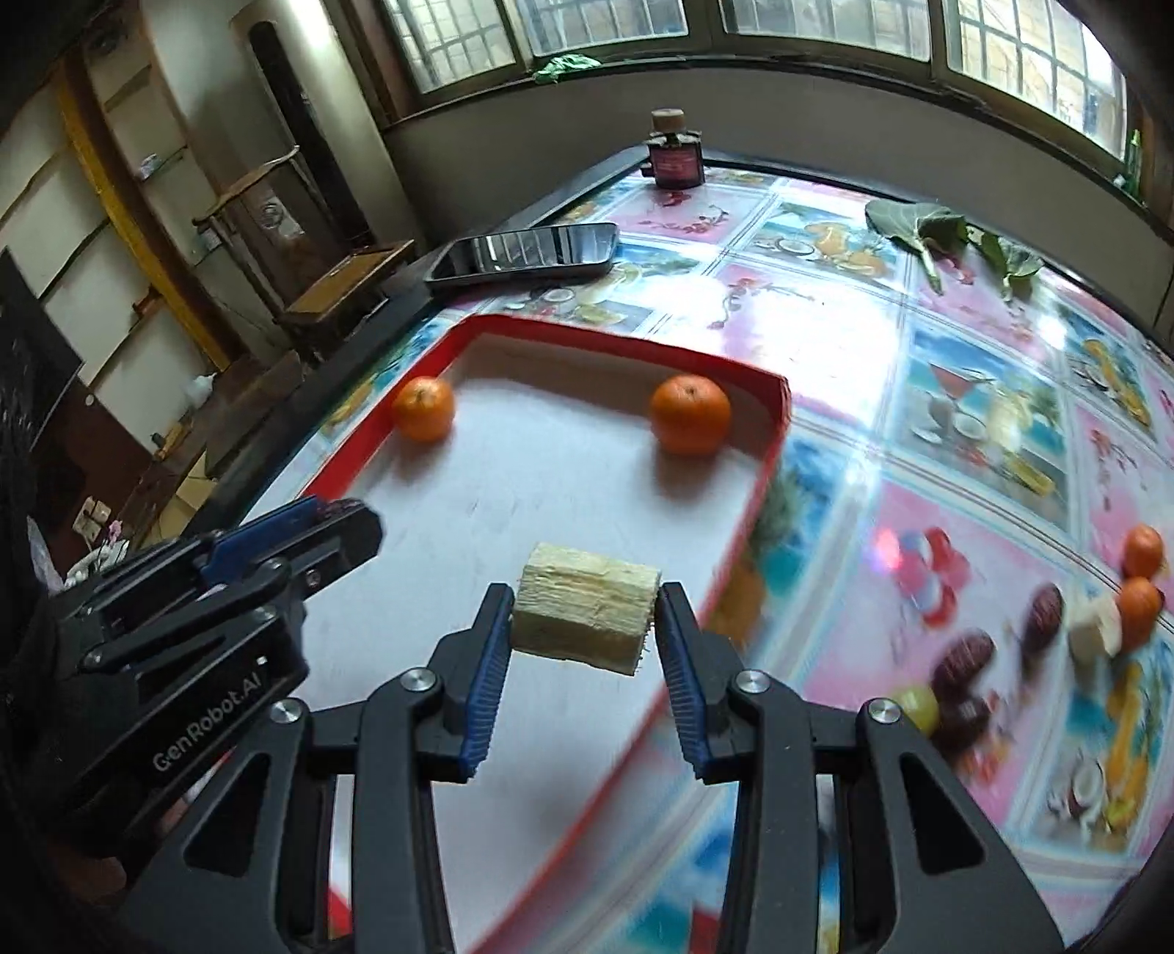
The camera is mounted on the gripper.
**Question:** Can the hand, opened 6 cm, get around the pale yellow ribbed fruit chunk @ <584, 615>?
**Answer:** yes

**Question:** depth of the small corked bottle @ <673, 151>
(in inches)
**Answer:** around 14.5 in

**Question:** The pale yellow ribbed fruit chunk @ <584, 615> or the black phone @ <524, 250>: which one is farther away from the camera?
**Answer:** the black phone

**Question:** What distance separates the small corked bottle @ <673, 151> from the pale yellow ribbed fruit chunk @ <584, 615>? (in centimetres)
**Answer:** around 46.8 cm

